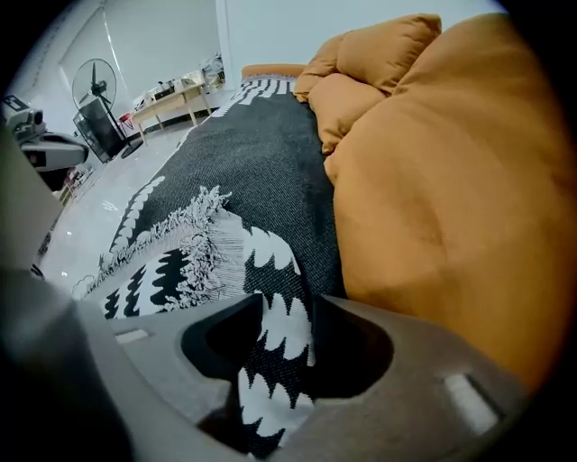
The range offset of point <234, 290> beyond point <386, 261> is 4.0 centimetres.
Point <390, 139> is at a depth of 8.0 centimetres.
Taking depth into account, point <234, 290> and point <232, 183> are 13.9 centimetres apart.
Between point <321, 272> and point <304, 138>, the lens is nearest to point <321, 272>.
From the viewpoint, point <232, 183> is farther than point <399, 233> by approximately 11.4 centimetres.
